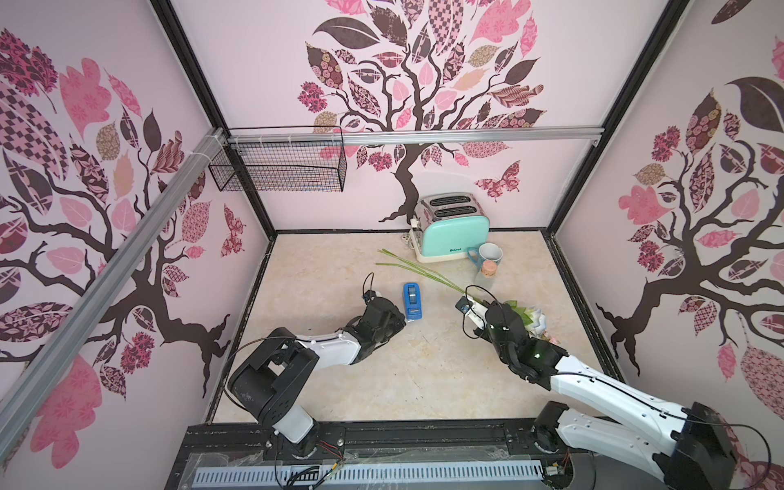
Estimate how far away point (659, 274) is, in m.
0.77
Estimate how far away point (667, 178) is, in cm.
74.6
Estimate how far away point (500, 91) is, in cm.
86.4
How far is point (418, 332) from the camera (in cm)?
94.4
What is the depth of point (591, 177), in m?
1.04
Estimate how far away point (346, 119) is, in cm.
91.3
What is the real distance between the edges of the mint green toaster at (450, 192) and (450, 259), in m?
0.24
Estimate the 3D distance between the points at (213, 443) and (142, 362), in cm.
28.9
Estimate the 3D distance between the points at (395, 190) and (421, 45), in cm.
47.5
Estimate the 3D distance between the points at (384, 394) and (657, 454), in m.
0.59
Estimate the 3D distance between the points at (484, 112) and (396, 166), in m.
0.33
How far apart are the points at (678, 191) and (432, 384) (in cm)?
79.4
